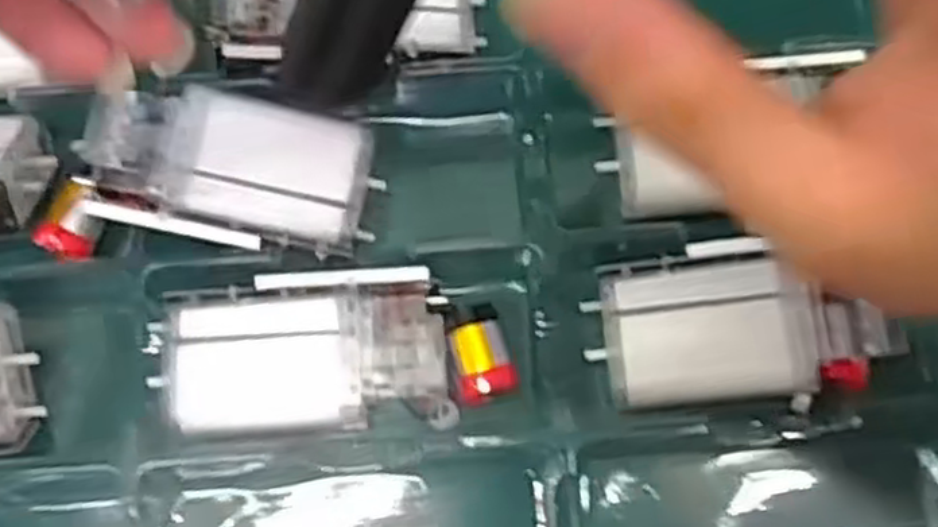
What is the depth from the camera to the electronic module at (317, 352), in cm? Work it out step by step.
Opposite edges: (163, 364), (506, 343)
Physical size across the view ≈ 9.9 cm
Size in pixels = √((506 - 163)² + (364 - 343)²) = 344 px
Focal length ≈ 980 px
Distance from the camera = focal length · physical size / size in pixels = 980 · 9.9 / 344 = 28.2 cm
